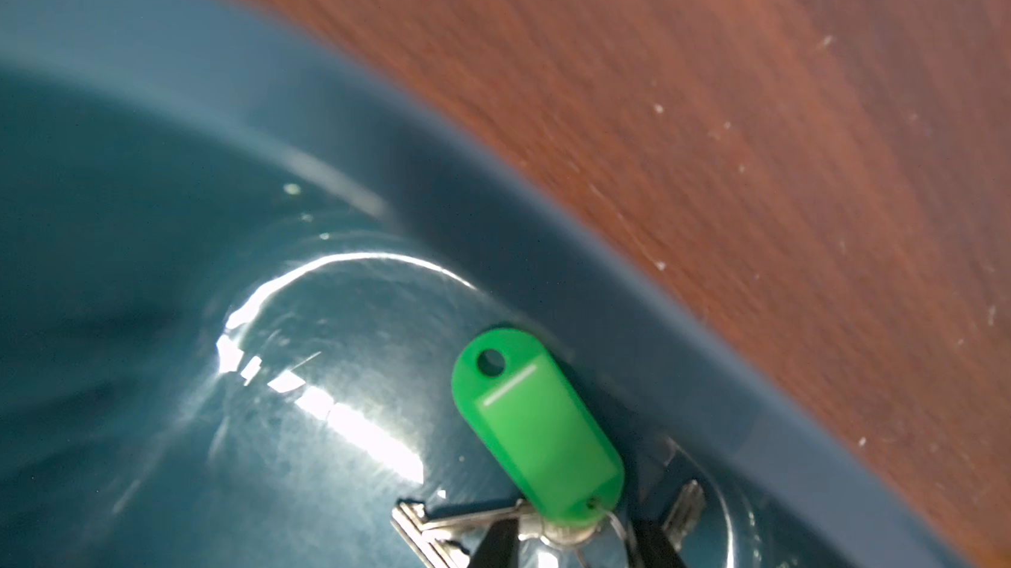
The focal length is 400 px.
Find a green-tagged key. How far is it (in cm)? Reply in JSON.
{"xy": [515, 398], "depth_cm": 9.1}
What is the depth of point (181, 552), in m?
0.092
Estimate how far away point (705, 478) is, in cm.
10.4
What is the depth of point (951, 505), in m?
0.118
